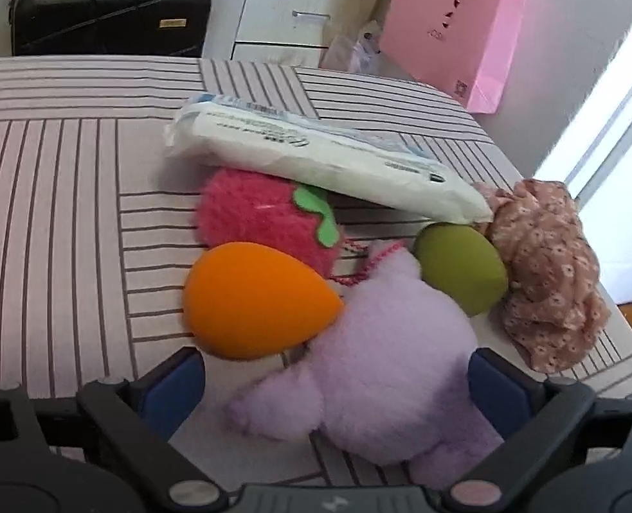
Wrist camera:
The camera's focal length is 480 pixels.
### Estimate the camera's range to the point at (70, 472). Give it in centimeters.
5.9

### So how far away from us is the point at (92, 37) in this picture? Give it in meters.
0.644

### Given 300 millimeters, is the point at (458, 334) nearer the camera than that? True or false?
True

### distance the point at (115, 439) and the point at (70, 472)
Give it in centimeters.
1.2

